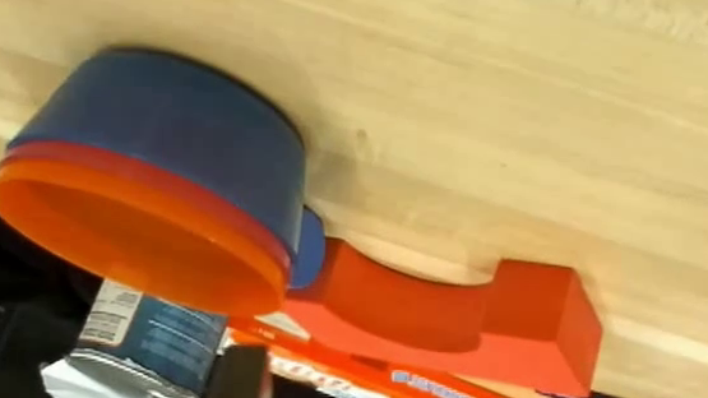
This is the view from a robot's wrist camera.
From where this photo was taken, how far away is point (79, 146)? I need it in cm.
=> 30.6 centimeters.
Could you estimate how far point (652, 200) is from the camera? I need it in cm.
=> Roughly 31.4 centimeters.
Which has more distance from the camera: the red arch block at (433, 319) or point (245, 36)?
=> The red arch block at (433, 319).
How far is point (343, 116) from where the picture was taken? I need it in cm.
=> Maybe 32.7 centimeters.
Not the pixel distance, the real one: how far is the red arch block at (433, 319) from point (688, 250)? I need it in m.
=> My estimate is 0.142 meters.
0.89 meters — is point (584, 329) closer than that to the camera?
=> yes
